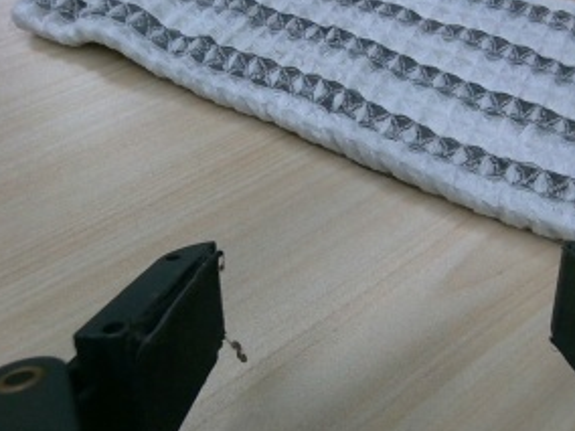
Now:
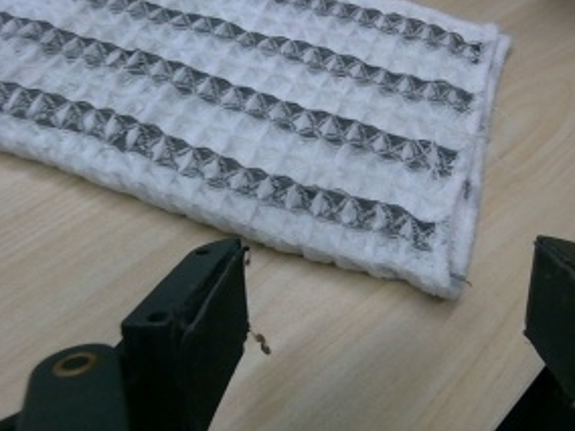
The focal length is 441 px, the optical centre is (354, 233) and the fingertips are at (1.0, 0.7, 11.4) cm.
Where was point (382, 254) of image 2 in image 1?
out of view
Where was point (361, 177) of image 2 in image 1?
[547, 154]
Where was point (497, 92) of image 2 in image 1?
out of view
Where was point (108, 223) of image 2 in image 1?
[315, 174]
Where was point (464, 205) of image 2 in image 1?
out of view
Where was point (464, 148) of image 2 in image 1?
out of view
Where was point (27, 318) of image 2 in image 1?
[258, 246]
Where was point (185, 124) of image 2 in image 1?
[380, 93]
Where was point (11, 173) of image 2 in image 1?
[227, 123]
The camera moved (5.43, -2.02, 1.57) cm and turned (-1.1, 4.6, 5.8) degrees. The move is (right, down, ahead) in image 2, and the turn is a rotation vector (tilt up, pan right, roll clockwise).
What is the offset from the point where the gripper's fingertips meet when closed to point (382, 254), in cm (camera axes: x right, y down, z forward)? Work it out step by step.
In image 1: out of view, so can't triangulate
Depth: about 13.9 cm
Right of the camera = (x - centre x) * depth / focal length = (382 - 354) * 13.9 / 441 = 0.9 cm
Down from the camera = (y - centre y) * depth / focal length = (254 - 233) * 13.9 / 441 = 0.7 cm
Offset = (right, down, depth) - fingertips = (0.9, 0.7, 13.9) - (1.0, 0.7, 11.4) = (-0.1, 0.0, 2.5) cm
Is that point where the fingertips would close? no
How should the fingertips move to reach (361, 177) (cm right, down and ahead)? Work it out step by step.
In image 1: (547, 154)
Lens distortion: small
With the camera's turn undone = (547, 154) rotated by (1.1, -4.6, -5.8) degrees = (498, 131)
Parallax in x = 498 - 361 = 137 px
Pixels from centre = 498 - 354 = 144 px
Depth = (focal length * move right - pixels from centre * move ahead) / parallax = (441 * 5.43 - 144 * 1.57) / 137 = (2394.63 - 226.08) / 137 = 2168.55 / 137 = 15.8 cm
Right of the camera = (x - centre x) * depth / focal length = (361 - 354) * 15.8 / 441 = 0.3 cm
Down from the camera = (y - centre y) * depth / focal length = (177 - 233) * 15.8 / 441 = -2.0 cm
Offset = (right, down, depth) - fingertips = (0.3, -2.0, 15.8) - (1.0, 0.7, 11.4) = (-0.7, -2.7, 4.4) cm
Is that point where the fingertips would close? no
